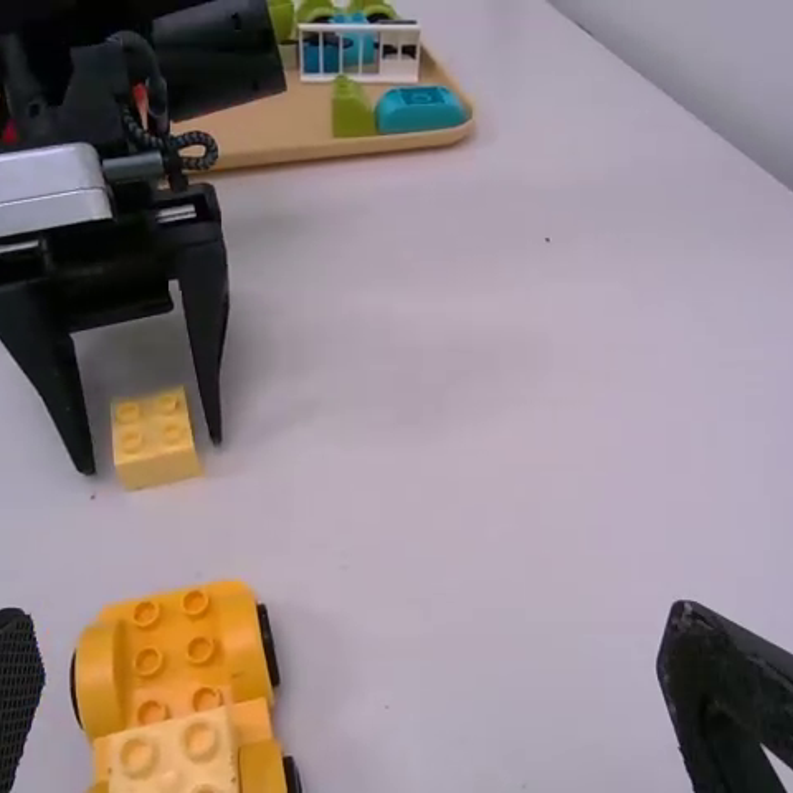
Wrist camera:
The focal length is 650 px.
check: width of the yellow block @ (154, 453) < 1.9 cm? no
